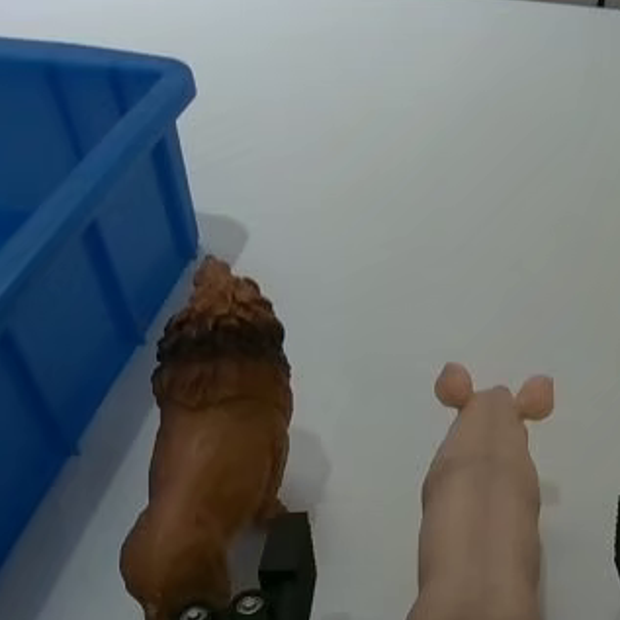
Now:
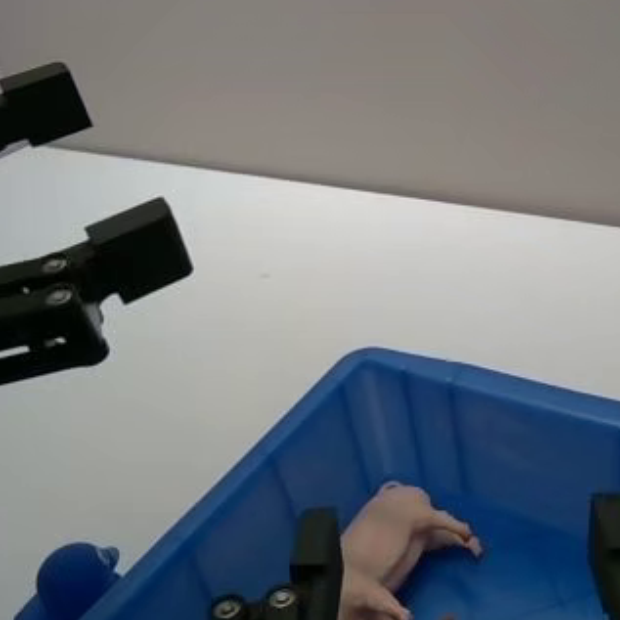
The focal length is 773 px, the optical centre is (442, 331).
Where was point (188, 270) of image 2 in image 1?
out of view
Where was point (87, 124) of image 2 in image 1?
out of view
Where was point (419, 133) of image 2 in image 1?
out of view
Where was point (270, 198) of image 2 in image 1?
out of view
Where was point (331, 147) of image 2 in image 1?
out of view
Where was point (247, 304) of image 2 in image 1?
out of view
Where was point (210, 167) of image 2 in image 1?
out of view
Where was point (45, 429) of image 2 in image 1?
out of view
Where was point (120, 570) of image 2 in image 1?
out of view
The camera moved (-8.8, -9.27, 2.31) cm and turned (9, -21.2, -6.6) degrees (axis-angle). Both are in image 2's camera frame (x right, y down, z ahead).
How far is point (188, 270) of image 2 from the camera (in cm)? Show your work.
In image 1: out of view, so can't triangulate
Estimated depth ≈ 17.9 cm
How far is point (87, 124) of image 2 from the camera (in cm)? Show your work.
In image 1: out of view, so can't triangulate
Estimated depth ≈ 22.6 cm
